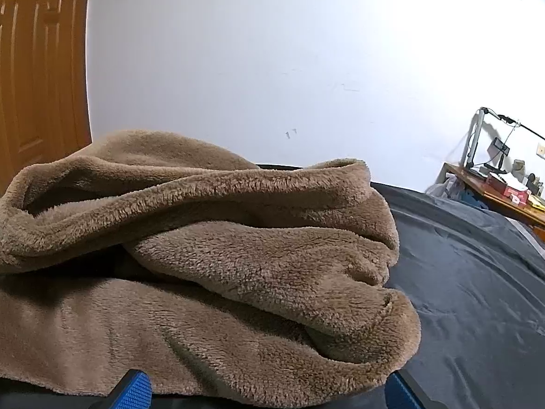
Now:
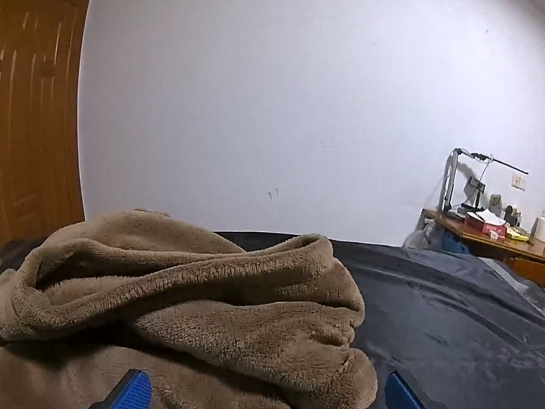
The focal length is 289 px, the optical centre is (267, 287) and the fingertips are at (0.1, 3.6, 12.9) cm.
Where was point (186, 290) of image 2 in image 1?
[199, 208]
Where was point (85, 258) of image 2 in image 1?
[83, 177]
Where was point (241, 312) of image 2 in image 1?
[267, 235]
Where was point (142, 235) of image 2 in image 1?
[150, 153]
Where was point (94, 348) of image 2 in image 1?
[91, 282]
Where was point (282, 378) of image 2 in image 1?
[315, 317]
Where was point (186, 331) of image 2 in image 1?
[199, 256]
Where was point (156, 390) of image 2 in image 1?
[160, 327]
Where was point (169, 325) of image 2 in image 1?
[177, 249]
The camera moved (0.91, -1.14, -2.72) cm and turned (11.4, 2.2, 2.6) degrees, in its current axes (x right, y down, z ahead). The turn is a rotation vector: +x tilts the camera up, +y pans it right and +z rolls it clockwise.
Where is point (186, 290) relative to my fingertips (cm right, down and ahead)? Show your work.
Match in image 1: (199, 208)
Lens distortion: too large to triangulate
Depth ≈ 14.9 cm
Right of the camera = (x - centre x) · depth / focal length = (186 - 267) · 14.9 / 289 = -4.2 cm
Down from the camera = (y - centre y) · depth / focal length = (290 - 287) · 14.9 / 289 = 0.2 cm
From the fingertips = (right, down, depth) - fingertips = (-4.2, 0.2, 14.9) - (0.1, 3.6, 12.9) = (-4.3, -3.4, 2.0) cm
Between the fingers? no
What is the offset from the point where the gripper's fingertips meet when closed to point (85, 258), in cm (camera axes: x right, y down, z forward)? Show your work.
Match in image 1: (83, 177)
Lens distortion: too large to triangulate
Depth ≈ 14.5 cm
Right of the camera ≈ -10.7 cm
Down from the camera ≈ -1.7 cm
From the fingertips = (right, down, depth) - fingertips = (-10.7, -1.7, 14.5) - (0.1, 3.6, 12.9) = (-10.8, -5.3, 1.6) cm
Between the fingers? no
